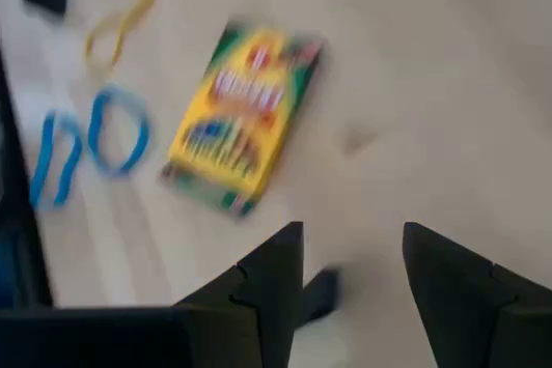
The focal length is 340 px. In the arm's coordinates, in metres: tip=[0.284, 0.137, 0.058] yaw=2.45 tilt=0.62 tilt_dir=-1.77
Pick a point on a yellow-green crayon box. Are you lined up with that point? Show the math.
Yellow-green crayon box: pixel (227, 143)
Going straight down, the gripper lands at: (391, 238)
Error right in the picture: about -0.098 m
Error up in the picture: about 0.058 m
Picture right, in the arm's axes = (cos(yaw), sin(yaw)) = (cos(2.45), sin(2.45)) = (-0.770, 0.638)
Picture up, in the arm's axes = (-sin(yaw), cos(yaw)) = (-0.638, -0.770)
Move = error right * picture right + error up * picture up = -0.098 * (-0.770, 0.638) + 0.058 * (-0.638, -0.770) = (0.038, -0.107) m
New position = tip + move = (0.284, 0.137) + (0.038, -0.107) = (0.322, 0.030) m
Distance to move = sqrt(0.038^2 + (-0.107)^2) = 0.114 m
Lined up (within 0.02 m)? 0.114 >= 0.02, so no
